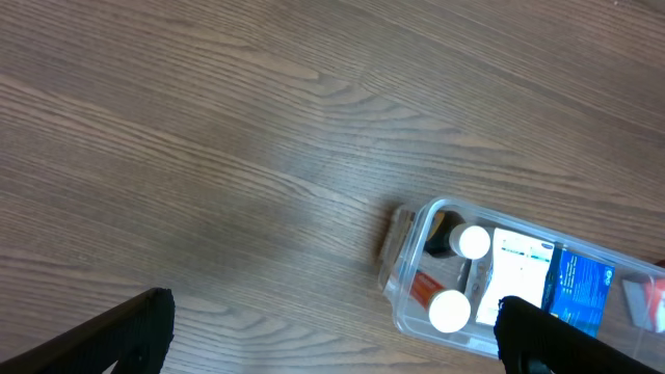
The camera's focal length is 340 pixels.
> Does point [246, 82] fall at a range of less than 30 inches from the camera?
yes
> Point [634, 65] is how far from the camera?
approximately 46 centimeters
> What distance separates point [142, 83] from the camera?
approximately 36 centimeters
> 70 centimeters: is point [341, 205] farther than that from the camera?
no
